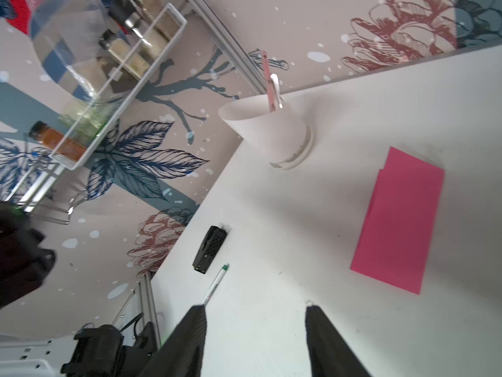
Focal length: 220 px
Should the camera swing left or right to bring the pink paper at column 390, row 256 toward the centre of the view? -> right
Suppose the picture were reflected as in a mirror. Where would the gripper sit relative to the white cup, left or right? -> right
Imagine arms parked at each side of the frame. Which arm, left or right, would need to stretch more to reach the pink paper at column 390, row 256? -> left
